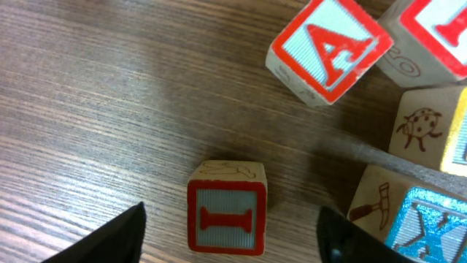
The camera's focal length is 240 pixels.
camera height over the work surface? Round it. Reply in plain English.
It's 0.11 metres up.
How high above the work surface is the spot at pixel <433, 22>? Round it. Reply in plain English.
Its height is 0.03 metres.
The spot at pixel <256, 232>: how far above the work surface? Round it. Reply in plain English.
It's 0.03 metres up.
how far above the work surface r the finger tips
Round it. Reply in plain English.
The tips are 0.02 metres up.
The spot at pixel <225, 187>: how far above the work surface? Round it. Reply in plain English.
Its height is 0.03 metres.
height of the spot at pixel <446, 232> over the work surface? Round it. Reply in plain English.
Its height is 0.03 metres.
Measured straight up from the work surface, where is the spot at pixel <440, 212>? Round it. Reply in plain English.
It's 0.03 metres up.
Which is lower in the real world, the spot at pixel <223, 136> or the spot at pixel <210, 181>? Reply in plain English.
The spot at pixel <223, 136> is lower.
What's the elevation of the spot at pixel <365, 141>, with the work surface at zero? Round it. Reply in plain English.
It's 0.00 metres up.
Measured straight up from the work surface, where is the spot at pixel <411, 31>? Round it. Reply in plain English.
Its height is 0.03 metres.
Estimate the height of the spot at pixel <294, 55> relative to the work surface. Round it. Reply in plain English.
Its height is 0.03 metres.
